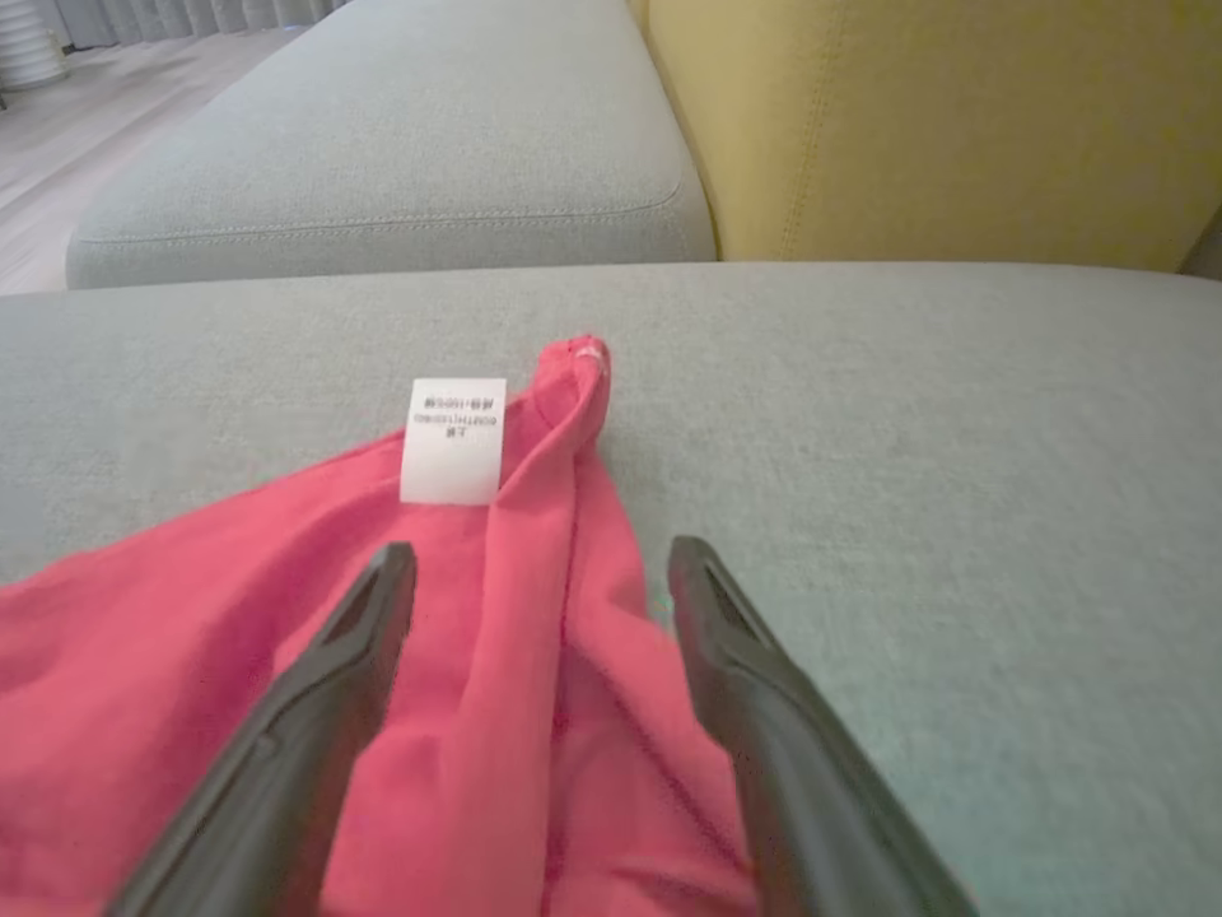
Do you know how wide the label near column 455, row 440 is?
around 0.025 m
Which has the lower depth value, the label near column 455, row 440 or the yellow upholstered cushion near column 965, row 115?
the label
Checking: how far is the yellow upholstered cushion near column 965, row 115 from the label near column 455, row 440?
around 0.392 m
